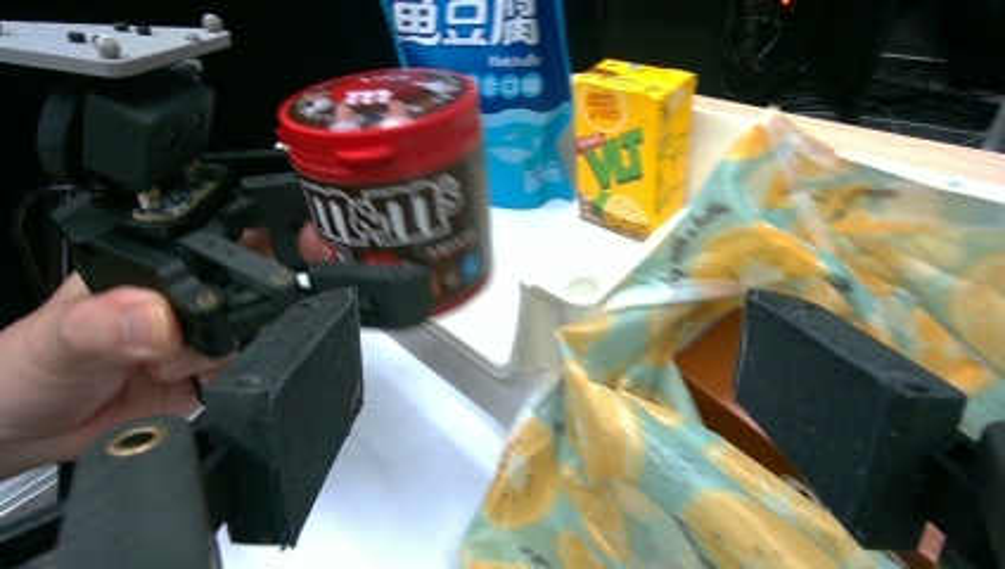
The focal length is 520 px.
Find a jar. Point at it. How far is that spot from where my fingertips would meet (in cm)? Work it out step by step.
Where the fingertips would meet: pixel (542, 323), depth ≈ 11.2 cm
Jar: pixel (387, 178), depth ≈ 16.2 cm
Ahead = object depth − fingertip depth = 16.2 − 11.2 = 5.0 cm
Right of the fingertips ≈ -4.5 cm
Down from the fingertips ≈ -4.2 cm
Straight-line distance = √(ahead² + right² + down²) = √(5.0² + (-4.5)² + (-4.2)²) = 7.9 cm
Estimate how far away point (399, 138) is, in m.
0.16
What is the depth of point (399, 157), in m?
0.16
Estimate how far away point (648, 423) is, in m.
0.17
